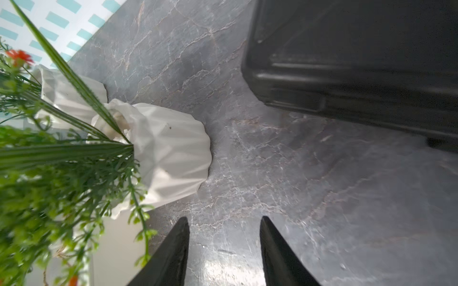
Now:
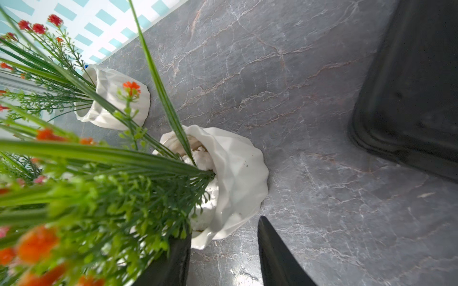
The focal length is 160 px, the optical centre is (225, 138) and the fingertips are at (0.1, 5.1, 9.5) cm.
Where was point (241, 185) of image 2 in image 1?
[163, 144]
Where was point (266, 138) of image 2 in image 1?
[205, 114]
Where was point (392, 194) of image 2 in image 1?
[302, 144]
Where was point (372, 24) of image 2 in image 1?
out of view
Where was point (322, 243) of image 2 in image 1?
[254, 200]
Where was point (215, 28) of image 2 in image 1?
[157, 18]
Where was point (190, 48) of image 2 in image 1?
[137, 40]
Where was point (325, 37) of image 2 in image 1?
[244, 11]
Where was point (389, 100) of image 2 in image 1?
[252, 47]
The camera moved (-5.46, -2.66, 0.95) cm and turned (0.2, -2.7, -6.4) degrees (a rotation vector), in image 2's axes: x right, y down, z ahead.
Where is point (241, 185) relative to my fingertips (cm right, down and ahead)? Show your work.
Same point in image 1: (163, 144)
Lens distortion: small
Corrected for the turn = (163, 144) rotated by (-0.2, 2.7, 6.4) degrees = (171, 138)
Parallax in x = 171 - 241 = -70 px
Pixels from centre = 171 - 225 = -54 px
Depth = (focal length * move right - pixels from centre * move ahead) / parallax = (160 * (-5.46) - (-54) * 0.95) / (-70) = (-873.6 - (-51.3)) / (-70) = -822.3 / (-70) = 11.7 cm
Right of the camera ~ 1.2 cm
Down from the camera ~ 3.2 cm
Offset = (right, down, depth) - fingertips = (1.2, 3.2, 11.7) - (0.1, 5.1, 9.5) = (1.1, -1.9, 2.2) cm
Would the fingertips close on that exact spot? no
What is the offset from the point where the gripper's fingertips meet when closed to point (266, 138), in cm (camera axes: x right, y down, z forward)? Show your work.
Same point in image 1: (205, 114)
Lens distortion: small
Corrected for the turn = (205, 114) rotated by (-0.2, 2.7, 6.4) degrees = (215, 113)
Parallax in x = 215 - 266 = -51 px
Pixels from centre = 215 - 225 = -10 px
Depth = (focal length * move right - pixels from centre * move ahead) / parallax = (160 * (-5.46) - (-10) * 0.95) / (-51) = (-873.6 - (-9.5)) / (-51) = -864.1 / (-51) = 16.9 cm
Right of the camera = (x - centre x) * depth / focal length = (266 - 225) * 16.9 / 160 = 4.3 cm
Down from the camera = (y - centre y) * depth / focal length = (138 - 138) * 16.9 / 160 = 0.0 cm
Offset = (right, down, depth) - fingertips = (4.3, 0.0, 16.9) - (0.1, 5.1, 9.5) = (4.2, -5.1, 7.4) cm
Would the fingertips close on that exact spot? no
